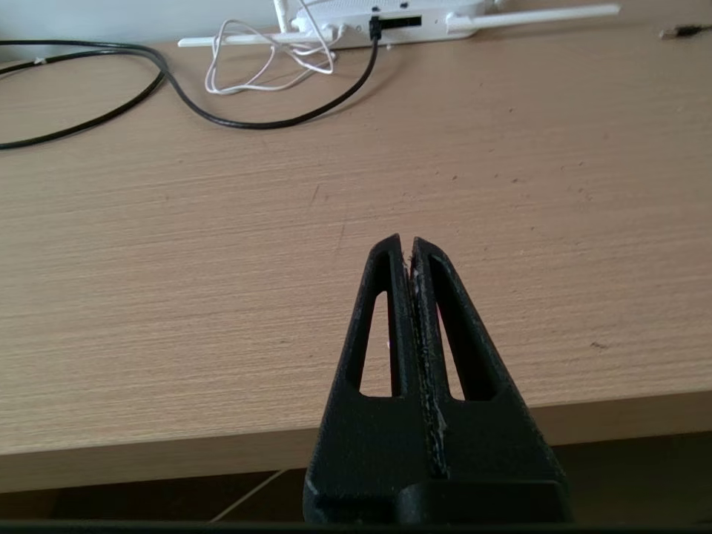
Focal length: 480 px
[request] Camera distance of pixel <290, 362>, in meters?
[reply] Approximately 0.232 meters
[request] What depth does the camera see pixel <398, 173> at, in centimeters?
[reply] Approximately 33.3 centimeters
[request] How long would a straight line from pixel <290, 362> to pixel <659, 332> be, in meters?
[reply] Approximately 0.182 meters
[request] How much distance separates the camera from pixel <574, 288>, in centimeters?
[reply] Approximately 25.4 centimeters
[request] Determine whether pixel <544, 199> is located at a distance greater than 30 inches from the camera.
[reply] Nope
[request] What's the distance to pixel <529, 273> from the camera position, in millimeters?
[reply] Approximately 262 millimeters
